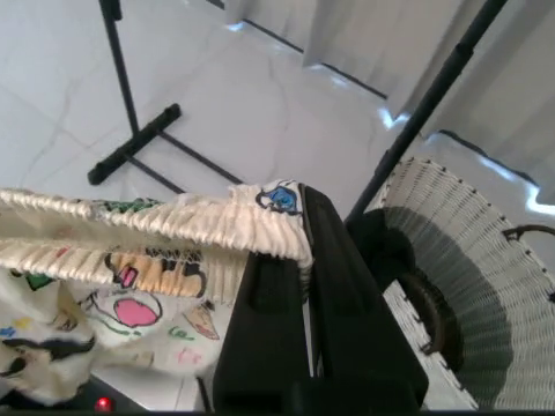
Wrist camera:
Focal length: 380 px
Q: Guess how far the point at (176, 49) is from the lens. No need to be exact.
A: 150 cm
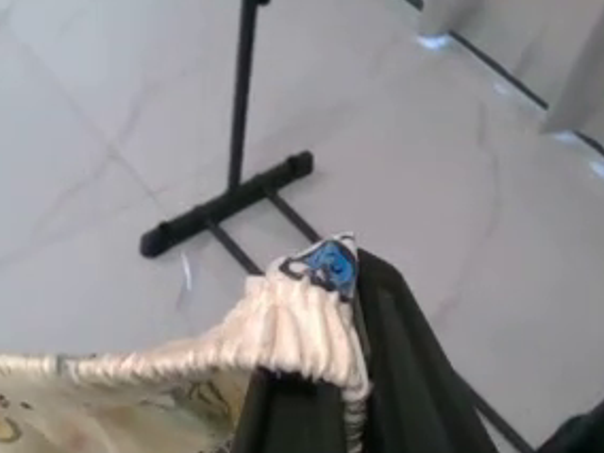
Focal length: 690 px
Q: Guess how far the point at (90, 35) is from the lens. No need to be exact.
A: 160 cm
